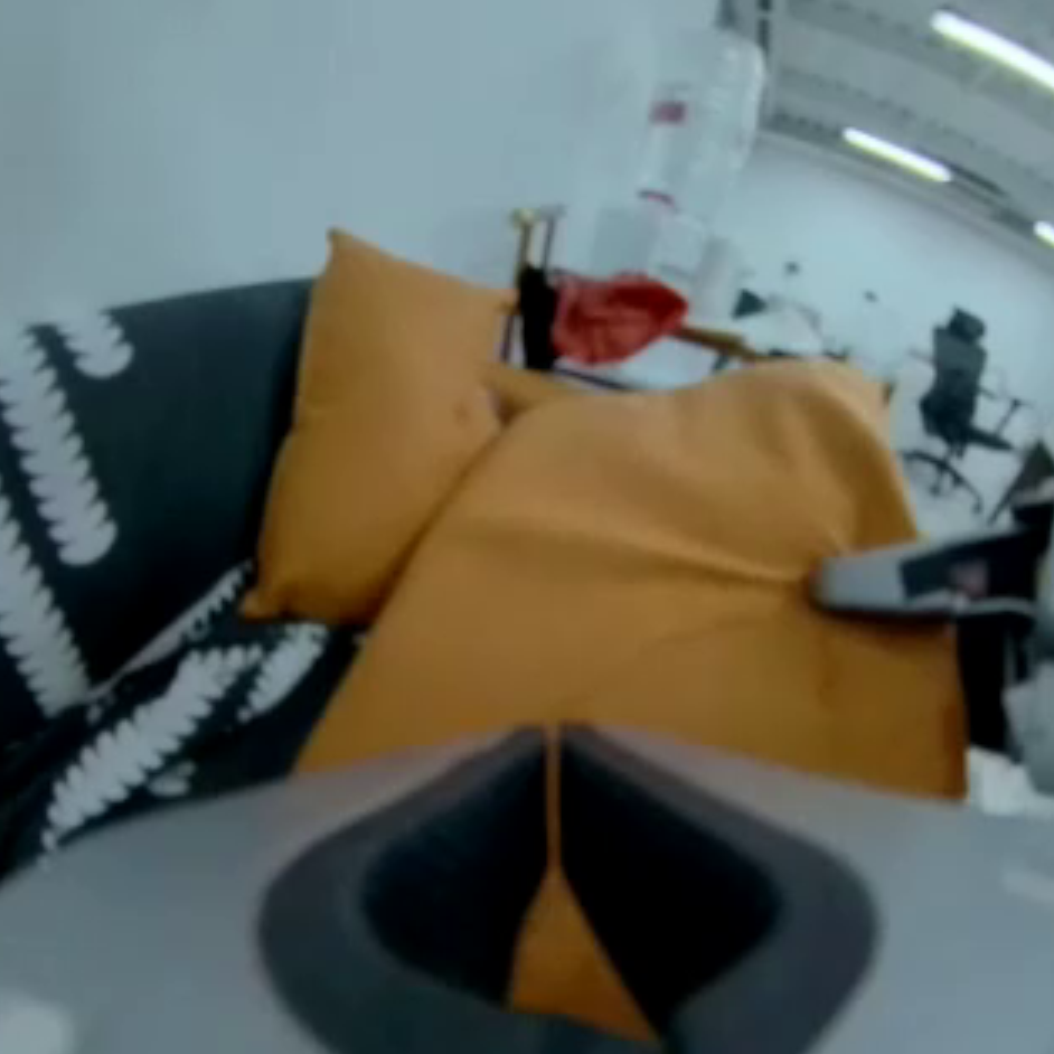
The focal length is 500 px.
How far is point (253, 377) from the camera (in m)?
0.433
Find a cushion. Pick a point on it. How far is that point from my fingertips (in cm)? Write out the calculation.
Where the fingertips would meet: at (577, 708), depth ≈ 11.0 cm
Cushion: at (394, 407), depth ≈ 41.7 cm
Forward = object depth - fingertip depth = 41.7 - 11.0 = 30.7 cm
Right of the fingertips ≈ -13.4 cm
Down from the fingertips ≈ -11.3 cm
Straight-line distance = √(forward² + right² + down²) = √(30.7² + (-13.4)² + (-11.3)²) = 35.4 cm
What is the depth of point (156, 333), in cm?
34.7
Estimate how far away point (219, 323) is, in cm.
40.5
